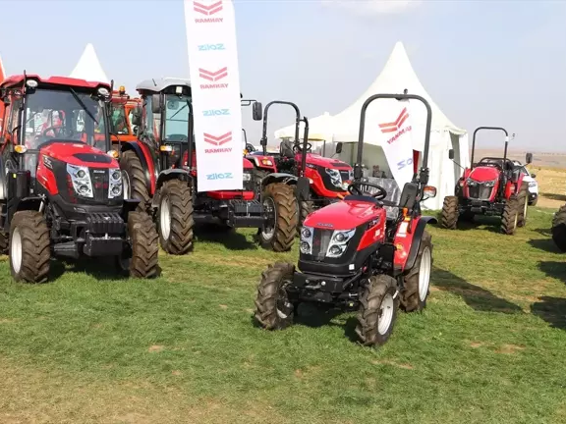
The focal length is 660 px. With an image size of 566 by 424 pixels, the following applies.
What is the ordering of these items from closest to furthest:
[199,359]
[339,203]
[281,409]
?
[281,409] → [199,359] → [339,203]

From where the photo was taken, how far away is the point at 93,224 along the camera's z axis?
23.3ft

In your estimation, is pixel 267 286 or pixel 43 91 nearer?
pixel 267 286

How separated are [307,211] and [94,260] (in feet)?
13.8

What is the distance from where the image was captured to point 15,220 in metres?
7.25

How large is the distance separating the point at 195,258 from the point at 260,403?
516cm

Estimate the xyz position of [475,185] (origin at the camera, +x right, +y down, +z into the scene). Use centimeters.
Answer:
(415, -58, 1443)

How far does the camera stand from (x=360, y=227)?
559cm

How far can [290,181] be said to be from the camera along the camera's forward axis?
10989 mm

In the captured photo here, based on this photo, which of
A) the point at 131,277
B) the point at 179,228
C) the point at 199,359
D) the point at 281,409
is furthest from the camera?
the point at 179,228

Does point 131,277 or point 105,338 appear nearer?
point 105,338

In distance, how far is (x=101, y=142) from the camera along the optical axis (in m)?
8.15

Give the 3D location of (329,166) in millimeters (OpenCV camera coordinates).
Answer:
(871, -854, 12418)

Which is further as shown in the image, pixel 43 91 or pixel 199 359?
pixel 43 91

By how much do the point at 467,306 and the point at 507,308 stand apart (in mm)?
469

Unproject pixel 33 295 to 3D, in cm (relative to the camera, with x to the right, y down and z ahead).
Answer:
(-255, 86, 673)

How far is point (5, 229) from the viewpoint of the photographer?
801cm

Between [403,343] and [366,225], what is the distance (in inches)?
42.8

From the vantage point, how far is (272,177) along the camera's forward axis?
10.9 metres

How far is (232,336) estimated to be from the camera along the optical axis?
5.72m

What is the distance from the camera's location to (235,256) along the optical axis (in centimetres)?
986

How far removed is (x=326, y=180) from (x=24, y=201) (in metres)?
6.15

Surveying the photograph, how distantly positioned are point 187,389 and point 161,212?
18.1 ft
